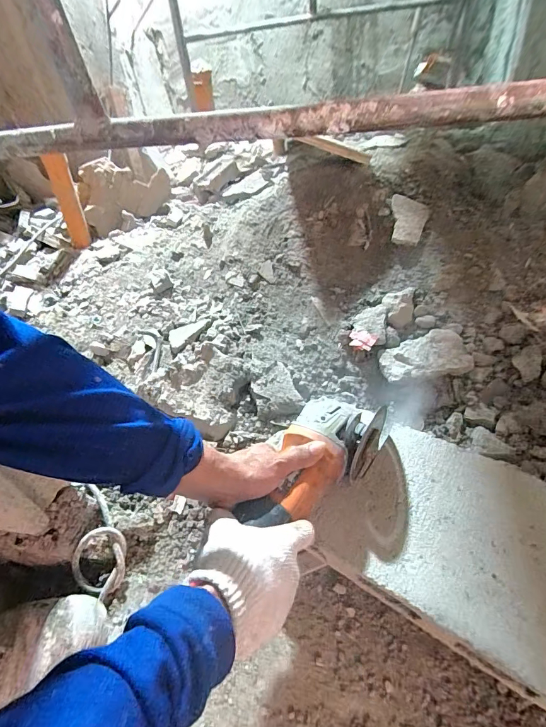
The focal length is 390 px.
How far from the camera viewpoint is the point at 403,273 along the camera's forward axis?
787 mm

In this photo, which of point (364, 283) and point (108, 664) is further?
point (364, 283)

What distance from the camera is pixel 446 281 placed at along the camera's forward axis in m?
0.741

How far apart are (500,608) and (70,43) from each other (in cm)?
66.0

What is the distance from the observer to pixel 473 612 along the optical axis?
37.7 cm

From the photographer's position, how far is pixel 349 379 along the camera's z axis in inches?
28.60

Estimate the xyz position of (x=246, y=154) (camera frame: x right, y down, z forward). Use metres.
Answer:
(-0.137, -1.095, 2.029)

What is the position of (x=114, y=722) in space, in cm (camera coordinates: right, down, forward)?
(-8.3, 18.8, 20.3)

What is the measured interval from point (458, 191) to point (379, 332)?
0.402 m

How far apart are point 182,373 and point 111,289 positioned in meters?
0.459

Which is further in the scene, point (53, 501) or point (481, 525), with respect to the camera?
point (53, 501)

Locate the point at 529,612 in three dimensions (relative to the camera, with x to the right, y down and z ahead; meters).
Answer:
(0.243, 0.236, 0.368)

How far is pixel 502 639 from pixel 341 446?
0.225 meters

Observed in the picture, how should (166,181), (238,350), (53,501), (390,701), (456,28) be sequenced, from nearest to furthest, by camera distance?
(390,701)
(53,501)
(238,350)
(166,181)
(456,28)

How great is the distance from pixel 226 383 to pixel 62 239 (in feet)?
2.946

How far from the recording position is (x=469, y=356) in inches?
26.38

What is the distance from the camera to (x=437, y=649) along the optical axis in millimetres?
447

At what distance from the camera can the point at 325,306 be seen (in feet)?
2.649

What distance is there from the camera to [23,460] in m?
0.279

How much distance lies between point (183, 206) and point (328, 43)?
4.966ft

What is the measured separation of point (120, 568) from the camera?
533 millimetres

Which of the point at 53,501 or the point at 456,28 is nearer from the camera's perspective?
the point at 53,501

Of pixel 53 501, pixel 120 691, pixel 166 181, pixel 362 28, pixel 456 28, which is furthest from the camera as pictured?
pixel 362 28
